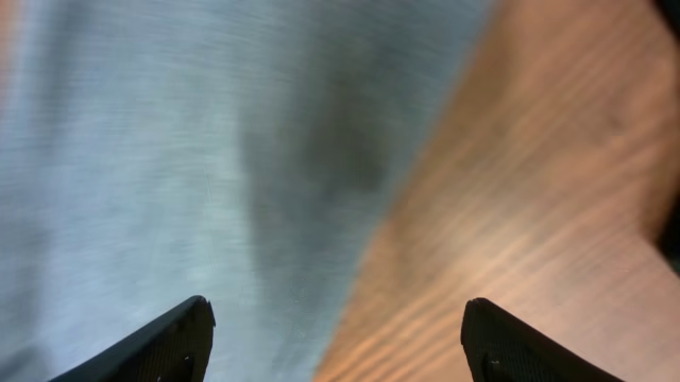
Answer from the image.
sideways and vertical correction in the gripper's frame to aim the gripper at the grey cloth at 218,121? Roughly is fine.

It's 5 centimeters left and 4 centimeters up in the gripper's frame.

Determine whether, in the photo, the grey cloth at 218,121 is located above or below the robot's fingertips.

In the photo, the grey cloth at 218,121 is above the robot's fingertips.

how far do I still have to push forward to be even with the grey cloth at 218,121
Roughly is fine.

7 centimeters along the approach axis.

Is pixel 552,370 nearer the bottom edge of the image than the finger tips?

Yes.

